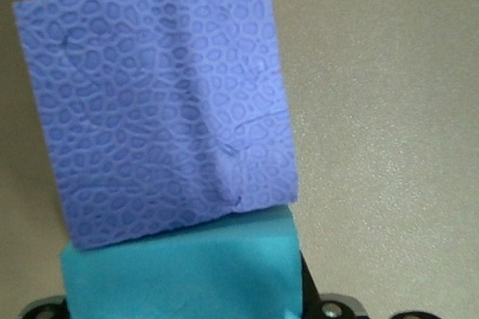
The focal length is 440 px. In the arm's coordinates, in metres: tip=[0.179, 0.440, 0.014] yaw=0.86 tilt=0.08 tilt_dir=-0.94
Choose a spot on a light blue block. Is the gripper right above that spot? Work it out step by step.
Light blue block: at (181, 297)
Spot straight below the gripper: (199, 265)
Error right in the picture ≈ -0.001 m
Error up in the picture ≈ 0.019 m (measured parallel to the ground, though from here the point appears below the landing spot)
Picture right, in the arm's axes = (cos(yaw), sin(yaw)) = (cos(0.86), sin(0.86)) = (0.652, 0.758)
Picture up, in the arm's axes = (-sin(yaw), cos(yaw)) = (-0.758, 0.652)
Move = error right * picture right + error up * picture up = -0.001 * (0.652, 0.758) + 0.019 * (-0.758, 0.652) = (-0.015, 0.012) m
New position = tip + move = (0.179, 0.440) + (-0.015, 0.012) = (0.164, 0.452) m
Distance to move = sqrt((-0.015)^2 + 0.012^2) = 0.019 m
Lined up (within 0.02 m)? 0.019 < 0.02, so yes
